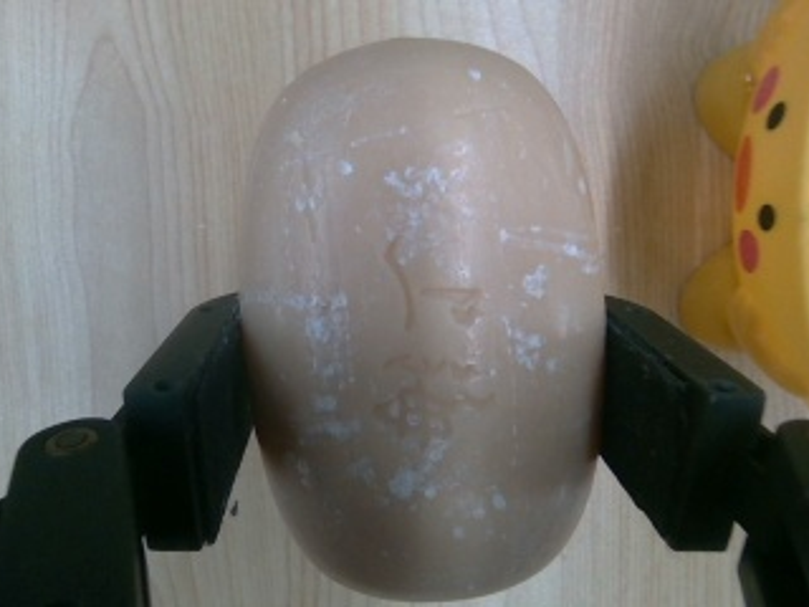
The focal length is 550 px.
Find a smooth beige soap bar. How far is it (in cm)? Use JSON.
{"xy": [423, 279], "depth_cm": 7.0}
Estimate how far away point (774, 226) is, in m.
0.112
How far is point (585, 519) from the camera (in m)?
0.169
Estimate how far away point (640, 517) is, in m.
0.168
